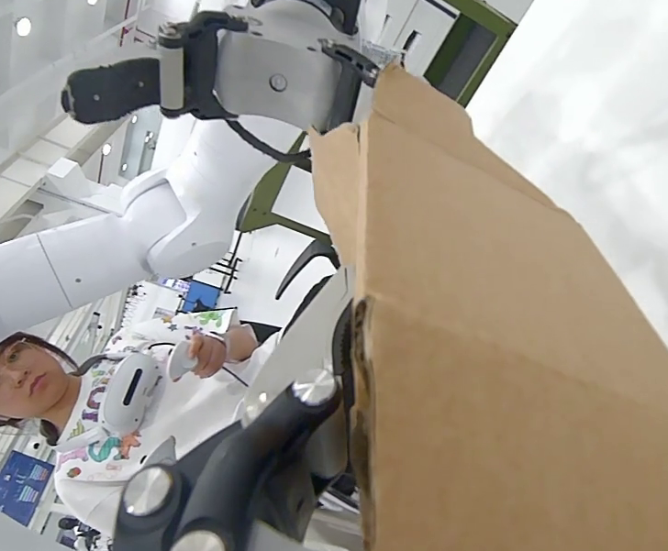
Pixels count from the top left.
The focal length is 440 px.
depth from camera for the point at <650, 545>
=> about 2.3 inches
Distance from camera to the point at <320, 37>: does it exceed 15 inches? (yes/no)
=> no
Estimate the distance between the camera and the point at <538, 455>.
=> about 2.4 inches
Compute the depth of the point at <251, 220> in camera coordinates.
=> about 41.5 inches
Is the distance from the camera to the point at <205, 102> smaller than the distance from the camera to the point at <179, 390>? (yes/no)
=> yes
